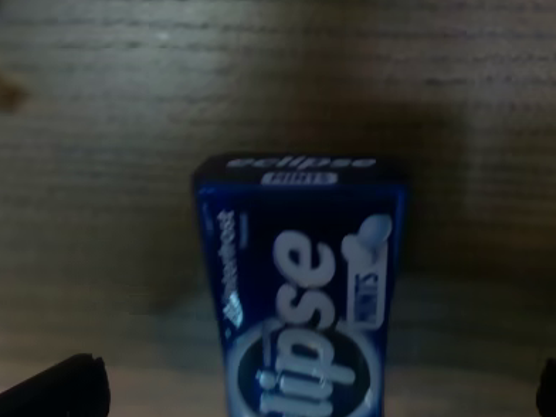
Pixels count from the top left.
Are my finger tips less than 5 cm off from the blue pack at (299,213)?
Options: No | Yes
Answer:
Yes
